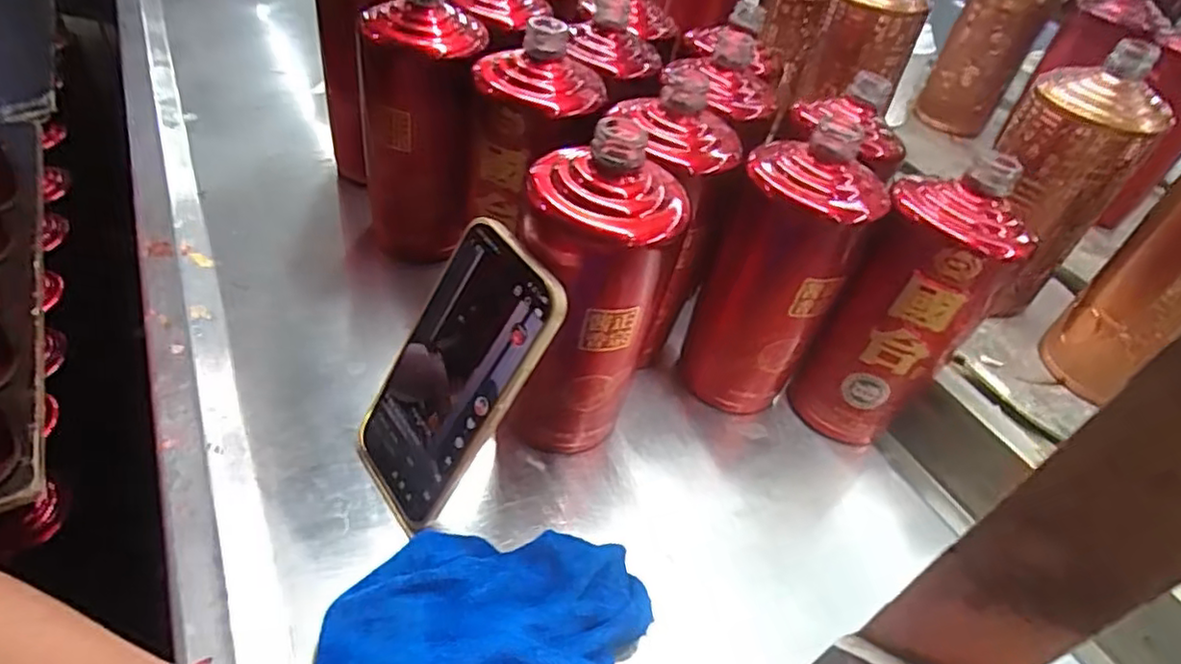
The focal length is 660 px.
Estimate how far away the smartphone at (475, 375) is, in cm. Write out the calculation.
Edges: (526, 250), (388, 507)
Actual size across the view ≈ 15.3 cm
Size in pixels = √((526 − 388)² + (507 − 250)²) = 292 px
Distance from the camera = focal length × actual size / size in pixels = 660 × 15.3 / 292 = 34.6 cm
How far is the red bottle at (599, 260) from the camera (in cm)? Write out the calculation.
Edges: (633, 122), (526, 445)
Actual size across the view ≈ 19.1 cm
Size in pixels = √((633 − 526)² + (445 − 122)²) = 340 px
Distance from the camera = focal length × actual size / size in pixels = 660 × 19.1 / 340 = 37.1 cm
